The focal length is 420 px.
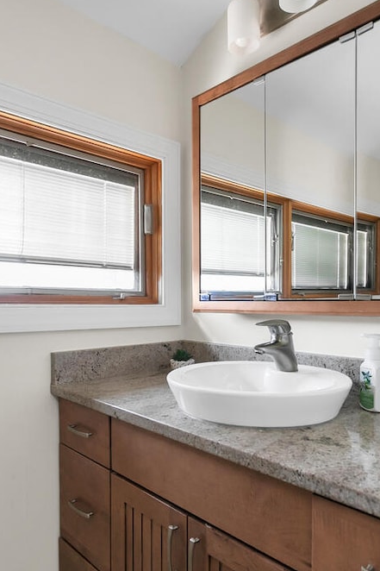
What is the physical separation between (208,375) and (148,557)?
19.0 inches

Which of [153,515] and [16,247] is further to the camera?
[16,247]

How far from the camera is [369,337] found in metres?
1.01

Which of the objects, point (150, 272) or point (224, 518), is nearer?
point (224, 518)

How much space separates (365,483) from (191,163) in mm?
1362

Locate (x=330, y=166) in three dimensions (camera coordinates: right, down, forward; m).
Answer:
(0.40, -0.34, 1.25)

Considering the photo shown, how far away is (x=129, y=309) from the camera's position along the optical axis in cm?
157

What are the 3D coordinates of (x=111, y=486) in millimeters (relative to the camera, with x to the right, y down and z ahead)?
(-214, 547, 1105)

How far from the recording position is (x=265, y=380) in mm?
1218

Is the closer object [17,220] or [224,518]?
[224,518]

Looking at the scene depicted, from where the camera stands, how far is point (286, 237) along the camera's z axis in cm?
136

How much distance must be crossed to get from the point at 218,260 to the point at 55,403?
76cm

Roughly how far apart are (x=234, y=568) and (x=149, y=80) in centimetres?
163

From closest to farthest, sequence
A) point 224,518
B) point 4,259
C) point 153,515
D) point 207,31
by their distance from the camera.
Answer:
point 224,518
point 153,515
point 4,259
point 207,31

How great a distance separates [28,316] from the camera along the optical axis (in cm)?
130

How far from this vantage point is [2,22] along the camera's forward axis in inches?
51.8

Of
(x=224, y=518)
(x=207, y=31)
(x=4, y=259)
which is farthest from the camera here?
(x=207, y=31)

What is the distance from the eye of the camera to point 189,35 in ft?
5.52

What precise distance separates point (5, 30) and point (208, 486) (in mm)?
1389

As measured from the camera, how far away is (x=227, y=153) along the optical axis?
1563mm

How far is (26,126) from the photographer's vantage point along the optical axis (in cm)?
140

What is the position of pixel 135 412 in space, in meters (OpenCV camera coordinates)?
(-0.13, 0.31, 1.01)

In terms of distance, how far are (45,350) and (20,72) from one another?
85 centimetres
